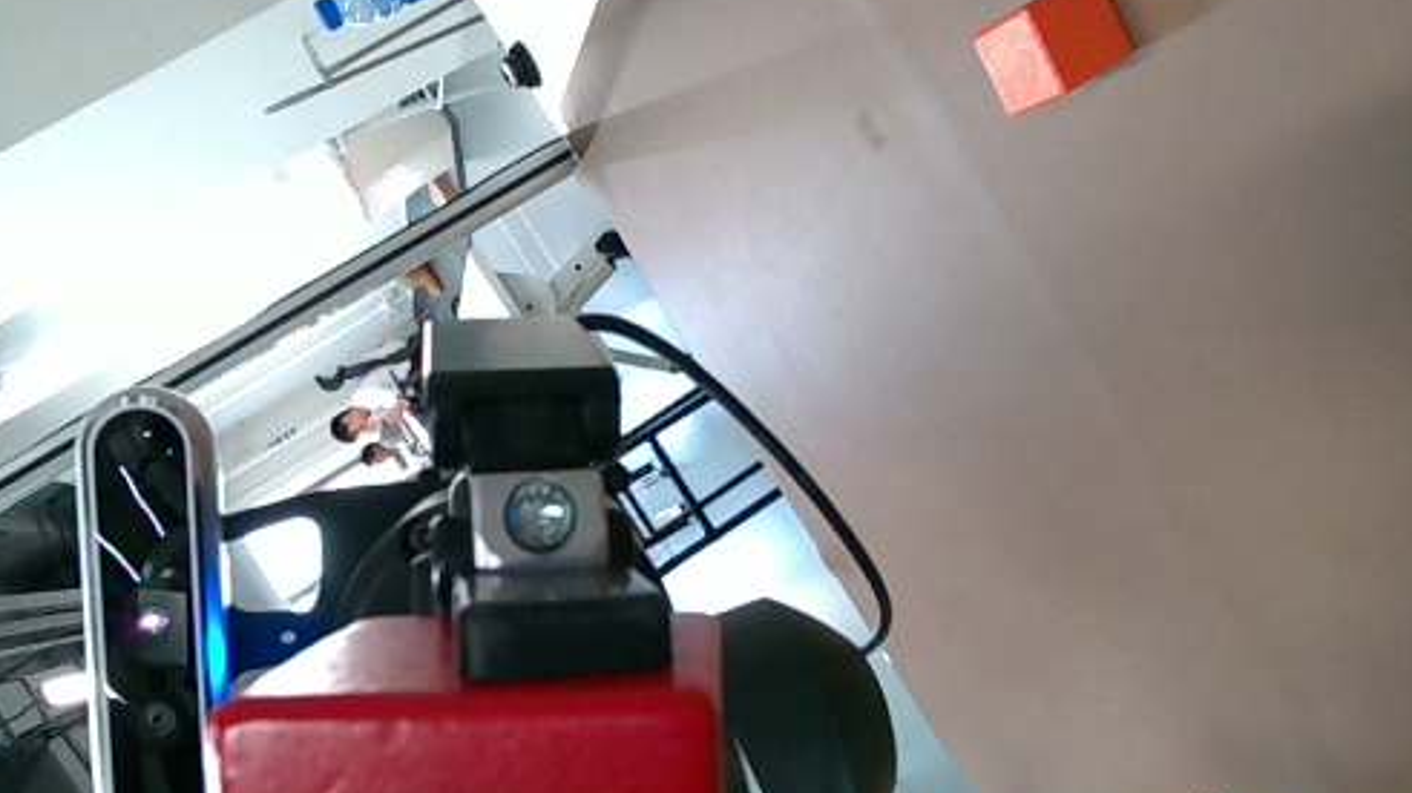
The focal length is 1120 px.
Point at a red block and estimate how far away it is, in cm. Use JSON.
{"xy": [1062, 38], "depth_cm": 58.3}
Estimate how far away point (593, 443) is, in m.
0.14
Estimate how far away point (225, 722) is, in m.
0.11
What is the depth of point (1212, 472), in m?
0.72
